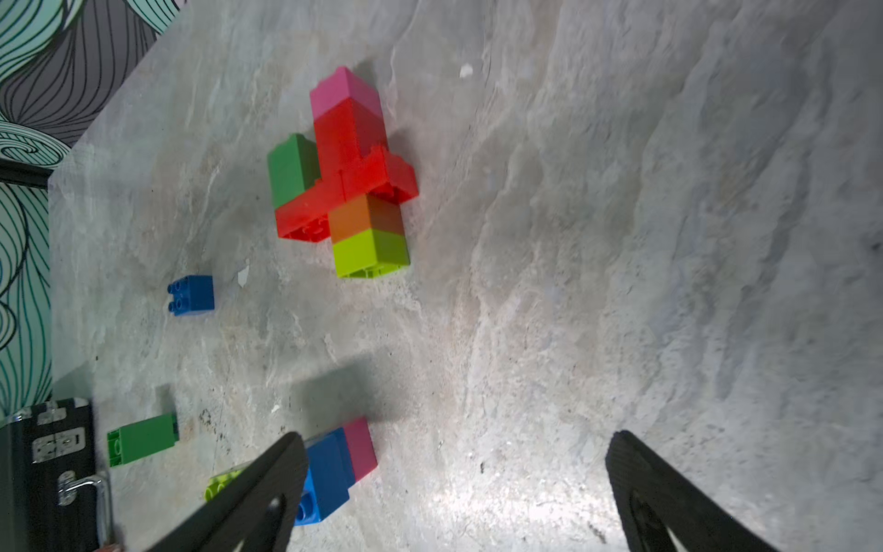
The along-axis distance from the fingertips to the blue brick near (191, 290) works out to 0.186 m.
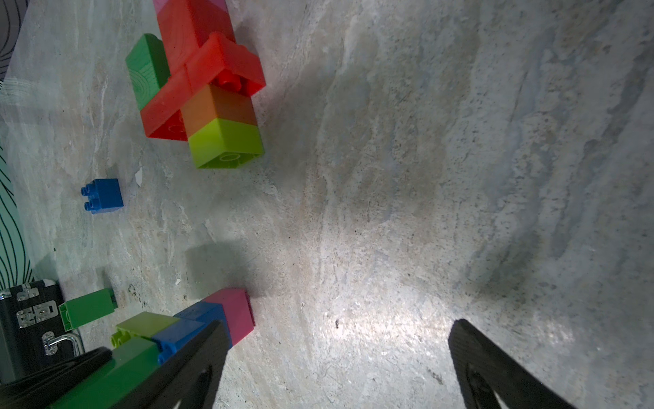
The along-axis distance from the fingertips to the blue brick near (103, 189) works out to 0.171 m.
